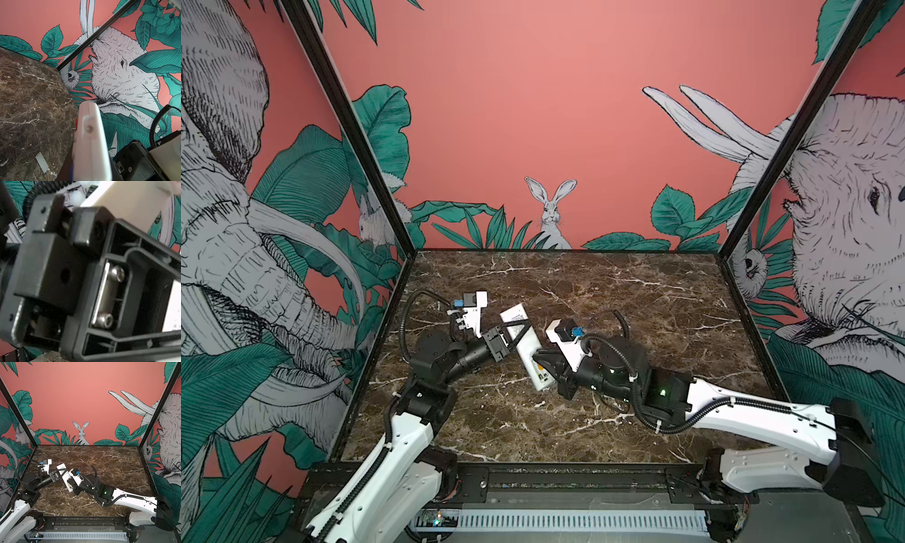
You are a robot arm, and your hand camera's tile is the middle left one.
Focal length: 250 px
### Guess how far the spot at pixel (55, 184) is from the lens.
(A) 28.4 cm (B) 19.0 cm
B

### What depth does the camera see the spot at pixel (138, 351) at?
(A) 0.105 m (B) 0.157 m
A

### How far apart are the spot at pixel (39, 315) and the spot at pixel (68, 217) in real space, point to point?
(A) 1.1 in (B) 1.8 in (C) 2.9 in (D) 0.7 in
B

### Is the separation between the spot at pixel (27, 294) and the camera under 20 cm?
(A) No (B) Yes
B

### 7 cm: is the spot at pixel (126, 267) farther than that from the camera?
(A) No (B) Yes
B

